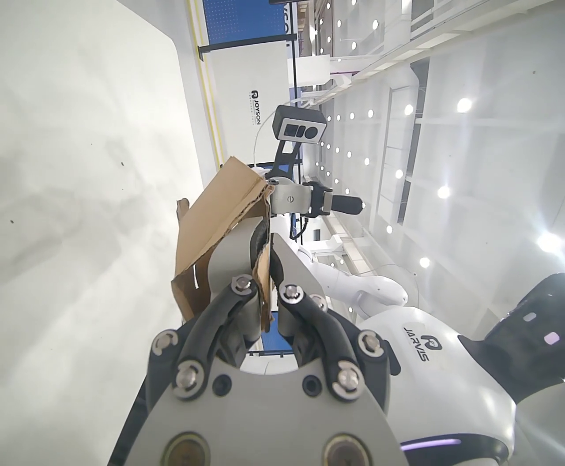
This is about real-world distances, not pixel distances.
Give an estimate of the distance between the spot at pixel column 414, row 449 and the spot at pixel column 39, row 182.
609 millimeters
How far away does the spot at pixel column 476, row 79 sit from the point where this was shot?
3200 millimeters
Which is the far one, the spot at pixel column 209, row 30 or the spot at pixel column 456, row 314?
the spot at pixel column 456, row 314
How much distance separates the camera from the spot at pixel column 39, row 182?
206 millimeters
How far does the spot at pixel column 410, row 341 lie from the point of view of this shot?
376 millimeters
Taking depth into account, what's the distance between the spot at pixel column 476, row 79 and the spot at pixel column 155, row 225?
5349 millimeters
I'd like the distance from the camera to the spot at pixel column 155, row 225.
426 millimeters
